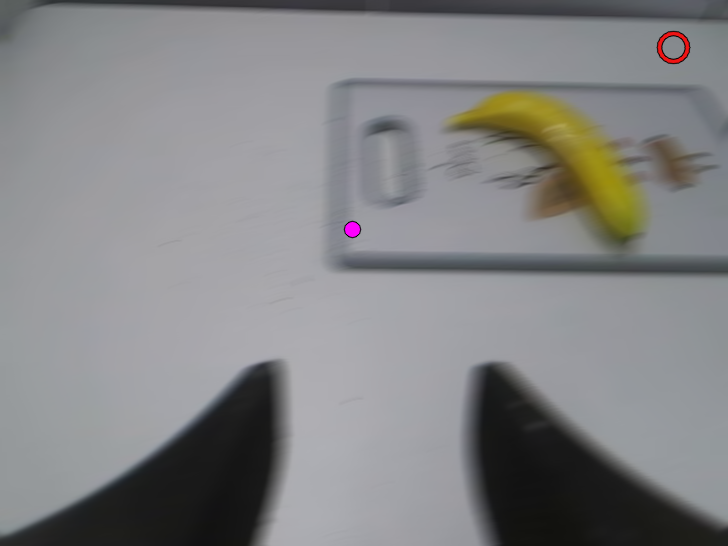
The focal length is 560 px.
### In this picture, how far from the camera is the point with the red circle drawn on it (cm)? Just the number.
60.6

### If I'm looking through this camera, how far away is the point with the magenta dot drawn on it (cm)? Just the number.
43.0

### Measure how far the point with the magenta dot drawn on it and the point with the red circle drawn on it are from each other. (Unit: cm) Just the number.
43.5

